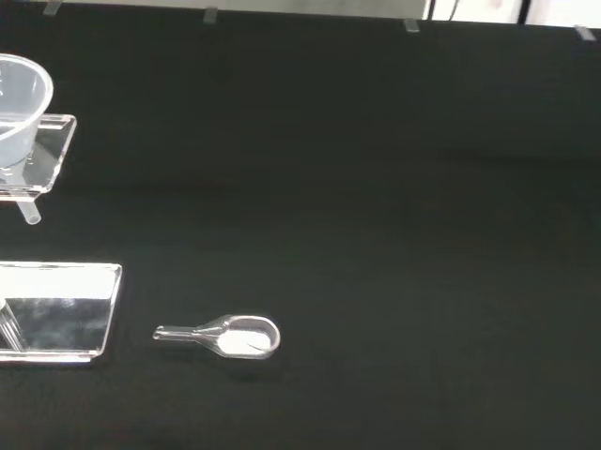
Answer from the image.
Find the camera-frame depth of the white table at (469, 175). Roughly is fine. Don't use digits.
White table not found.

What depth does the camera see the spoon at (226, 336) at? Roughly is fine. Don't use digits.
Four hundred ninety-five millimetres.

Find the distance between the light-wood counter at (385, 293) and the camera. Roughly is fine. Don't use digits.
Can't see any light-wood counter.

